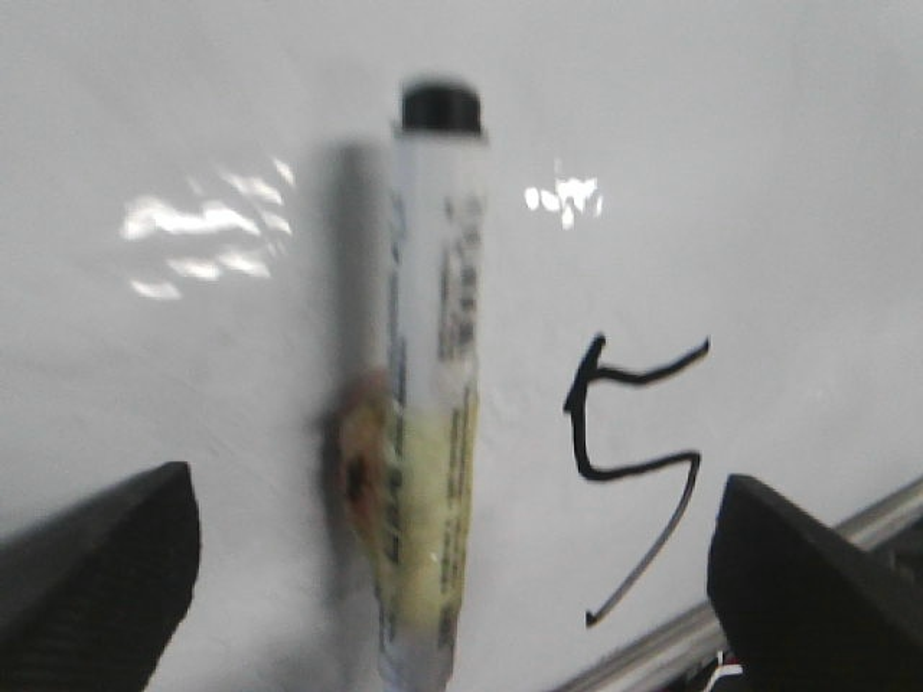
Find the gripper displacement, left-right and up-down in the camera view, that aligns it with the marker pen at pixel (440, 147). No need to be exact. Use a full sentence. The lateral and vertical move bringing the gripper in line with the marker pen at pixel (440, 147) is 0 cm to the left and 6 cm up.
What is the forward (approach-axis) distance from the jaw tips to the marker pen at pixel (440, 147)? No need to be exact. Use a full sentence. The along-axis distance from the fingertips to the marker pen at pixel (440, 147) works out to 1 cm.
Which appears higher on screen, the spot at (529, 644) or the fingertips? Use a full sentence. The fingertips are higher in the picture.
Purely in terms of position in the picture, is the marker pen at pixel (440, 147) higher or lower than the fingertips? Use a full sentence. In the picture, the marker pen at pixel (440, 147) appears higher than the fingertips.
